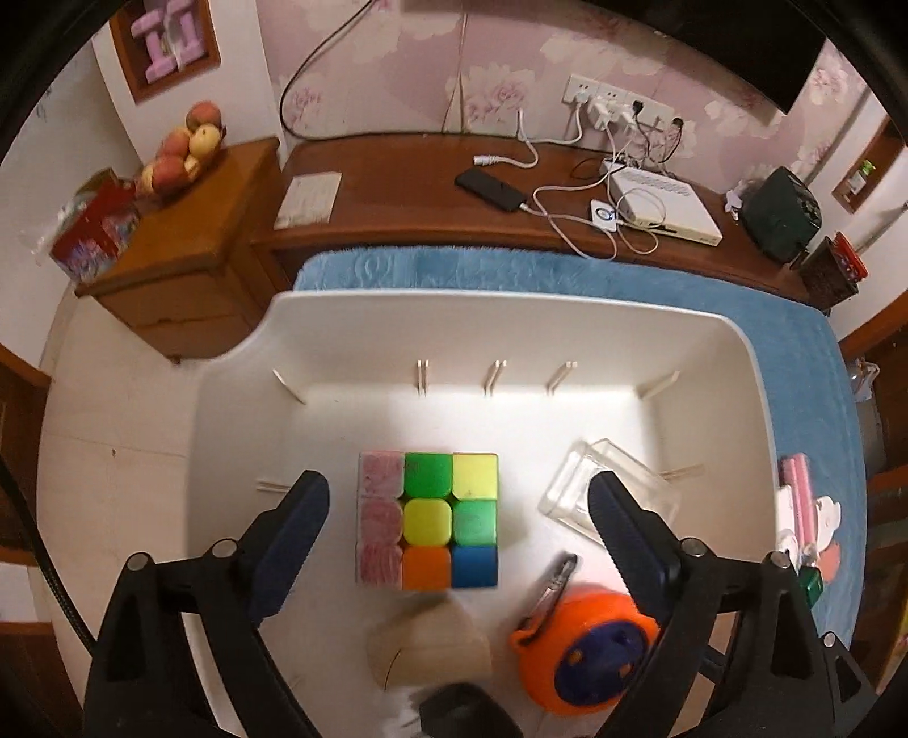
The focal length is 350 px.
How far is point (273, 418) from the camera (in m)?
0.153
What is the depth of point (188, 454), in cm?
8.9
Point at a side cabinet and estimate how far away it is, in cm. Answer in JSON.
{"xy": [182, 244], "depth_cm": 45.1}
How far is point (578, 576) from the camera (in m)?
0.164
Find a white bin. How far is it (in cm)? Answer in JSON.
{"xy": [568, 318], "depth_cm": 13.3}
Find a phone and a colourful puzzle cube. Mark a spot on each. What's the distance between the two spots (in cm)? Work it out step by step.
Phone: pixel (491, 191), depth ≈ 66.4 cm
Colourful puzzle cube: pixel (429, 520), depth ≈ 11.6 cm
Difference in the image plane ≈ 46.2 cm
Depth difference = 66.4 − 11.6 = 54.8 cm
Distance = √(difference in the image plane² + depth difference²) = √(46.2² + 54.8²) = 71.7 cm
